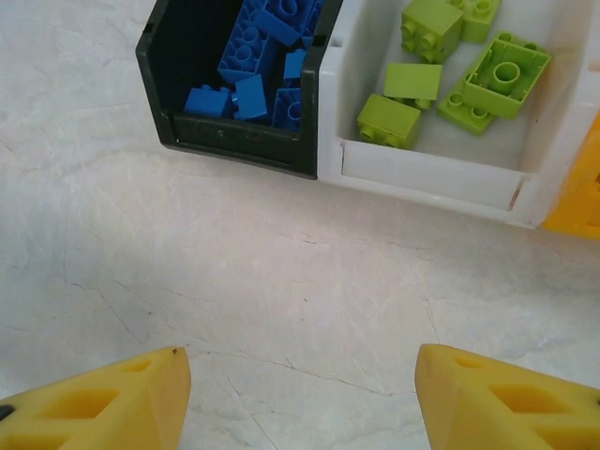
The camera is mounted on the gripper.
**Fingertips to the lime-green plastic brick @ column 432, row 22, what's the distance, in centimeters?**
About 21.8 centimeters

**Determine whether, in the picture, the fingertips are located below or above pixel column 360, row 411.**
Above

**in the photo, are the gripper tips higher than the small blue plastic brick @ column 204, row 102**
No

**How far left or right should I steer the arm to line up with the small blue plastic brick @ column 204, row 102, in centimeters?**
6.6 centimeters left

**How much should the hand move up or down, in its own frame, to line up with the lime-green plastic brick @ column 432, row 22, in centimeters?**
8.5 centimeters up

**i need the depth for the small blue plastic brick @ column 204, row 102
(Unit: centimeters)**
About 25.5 centimeters

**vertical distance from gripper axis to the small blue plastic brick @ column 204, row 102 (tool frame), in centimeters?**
3.7 centimeters up

